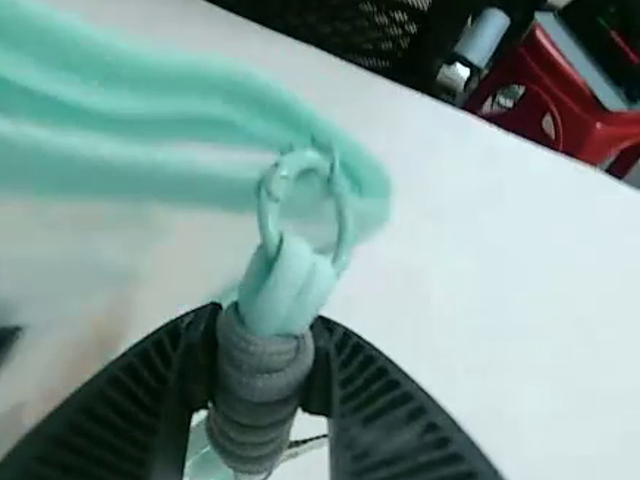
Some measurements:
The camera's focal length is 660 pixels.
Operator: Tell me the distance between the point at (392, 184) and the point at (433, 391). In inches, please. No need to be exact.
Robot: The segment joining the point at (392, 184) and the point at (433, 391) has a length of 5 inches.
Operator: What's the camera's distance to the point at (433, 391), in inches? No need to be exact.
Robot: Relative to the camera, the point at (433, 391) sits at a depth of 13 inches.
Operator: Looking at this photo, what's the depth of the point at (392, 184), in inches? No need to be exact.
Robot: In this image, the depth of the point at (392, 184) is roughly 16 inches.
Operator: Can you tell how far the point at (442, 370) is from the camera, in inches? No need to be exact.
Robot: The estimated depth of the point at (442, 370) from the camera is 14 inches.
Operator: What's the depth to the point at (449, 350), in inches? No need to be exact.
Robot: Seen from the camera, the point at (449, 350) lies at a depth of 14 inches.
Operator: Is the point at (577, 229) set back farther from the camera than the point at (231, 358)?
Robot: yes
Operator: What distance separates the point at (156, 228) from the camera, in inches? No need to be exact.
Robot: The estimated depth of the point at (156, 228) from the camera is 13 inches.
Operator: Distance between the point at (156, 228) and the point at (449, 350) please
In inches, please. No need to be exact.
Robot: The point at (156, 228) and the point at (449, 350) are 7 inches apart.
